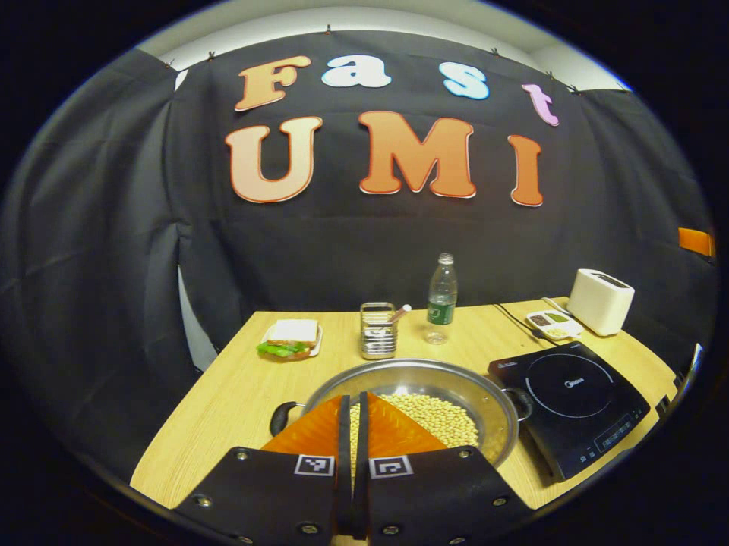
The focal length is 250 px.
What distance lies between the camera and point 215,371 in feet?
1.276

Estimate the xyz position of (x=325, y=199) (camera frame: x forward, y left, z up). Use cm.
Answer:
(69.1, 11.5, 25.0)

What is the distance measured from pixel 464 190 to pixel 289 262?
2.041ft

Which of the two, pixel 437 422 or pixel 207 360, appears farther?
pixel 207 360

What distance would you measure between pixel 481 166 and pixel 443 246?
33.8 cm

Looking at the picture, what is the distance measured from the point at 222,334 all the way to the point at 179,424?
0.588 m

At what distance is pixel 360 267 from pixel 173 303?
61.6cm

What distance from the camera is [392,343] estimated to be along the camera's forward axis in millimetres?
481

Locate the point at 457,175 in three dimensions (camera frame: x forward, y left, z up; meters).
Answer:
(0.669, -0.296, 0.347)

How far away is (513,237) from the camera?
2.413 feet

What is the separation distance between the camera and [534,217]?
2.324 ft

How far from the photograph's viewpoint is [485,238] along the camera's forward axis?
2.421ft

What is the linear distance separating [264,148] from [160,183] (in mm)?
375

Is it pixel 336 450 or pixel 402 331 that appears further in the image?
pixel 402 331

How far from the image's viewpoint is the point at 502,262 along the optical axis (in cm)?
76.7

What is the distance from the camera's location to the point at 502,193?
684 mm

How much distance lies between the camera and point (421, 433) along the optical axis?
0.089 m

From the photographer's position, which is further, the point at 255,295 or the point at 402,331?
the point at 255,295

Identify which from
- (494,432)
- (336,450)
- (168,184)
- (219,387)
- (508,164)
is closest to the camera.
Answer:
(336,450)

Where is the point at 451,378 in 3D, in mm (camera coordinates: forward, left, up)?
(332, -139, -186)

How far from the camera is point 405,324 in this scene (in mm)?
636

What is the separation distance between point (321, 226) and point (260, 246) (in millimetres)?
217

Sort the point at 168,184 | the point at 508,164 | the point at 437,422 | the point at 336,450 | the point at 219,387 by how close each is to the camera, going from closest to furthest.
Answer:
the point at 336,450 → the point at 437,422 → the point at 219,387 → the point at 168,184 → the point at 508,164
